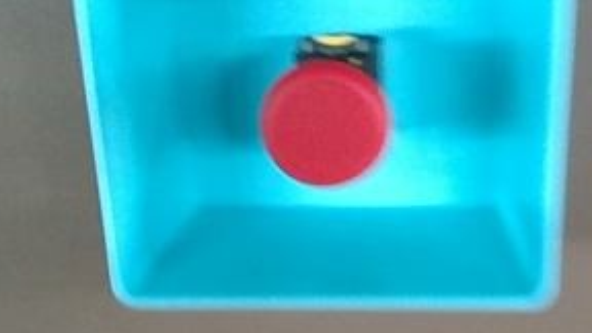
<question>Of the red button and the cyan box near x=451, y=223, which object has the smaller physical size?
(a) the cyan box (b) the red button</question>
<answer>b</answer>
<question>The cyan box near x=451, y=223 stays put; if you carried the red button there, would you move it right or left across the image?
(a) left (b) right</question>
<answer>b</answer>
<question>Say whether the red button appears up or down from the cyan box near x=451, y=223 in the image.
(a) down (b) up</question>
<answer>b</answer>
